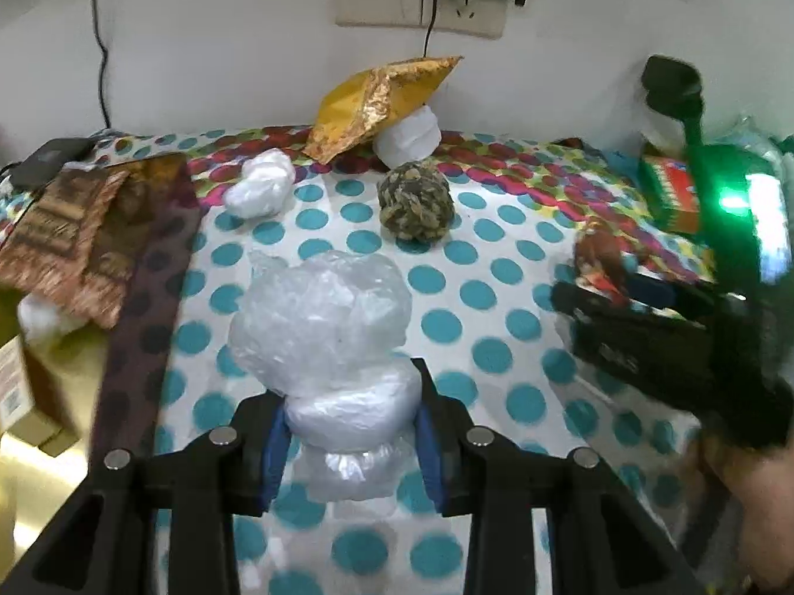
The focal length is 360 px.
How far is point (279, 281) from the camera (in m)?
0.09
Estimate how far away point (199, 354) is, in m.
0.19
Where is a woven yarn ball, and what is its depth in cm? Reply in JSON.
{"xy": [416, 207], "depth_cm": 22.1}
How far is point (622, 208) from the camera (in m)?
0.29
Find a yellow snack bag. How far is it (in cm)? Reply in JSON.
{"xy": [380, 96], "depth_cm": 24.1}
